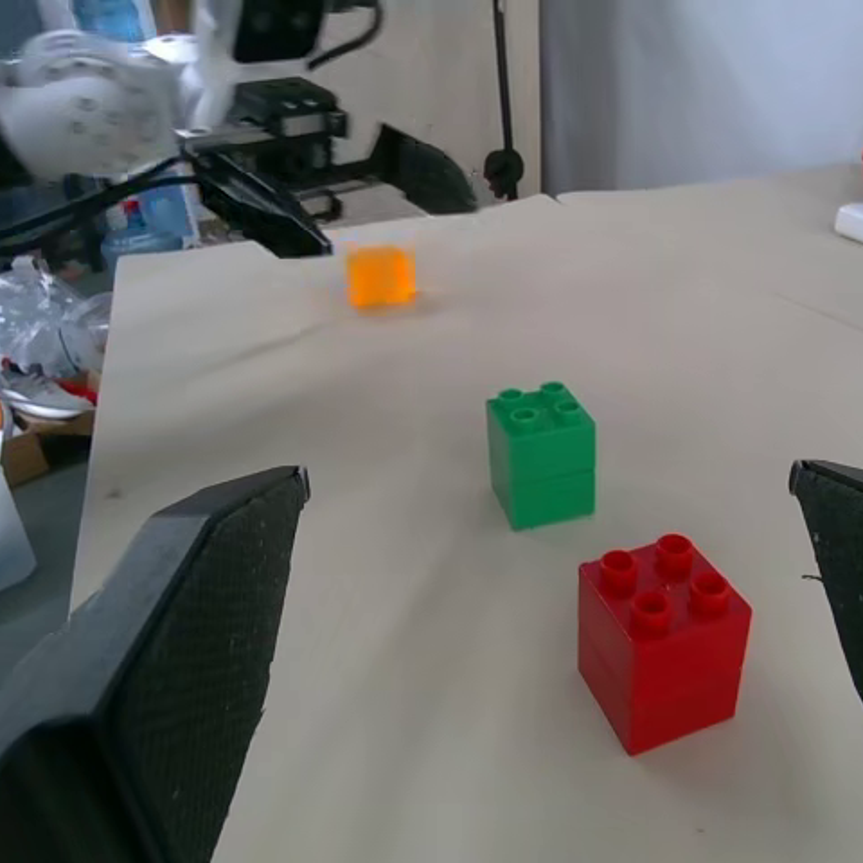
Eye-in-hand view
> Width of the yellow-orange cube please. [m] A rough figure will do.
0.04
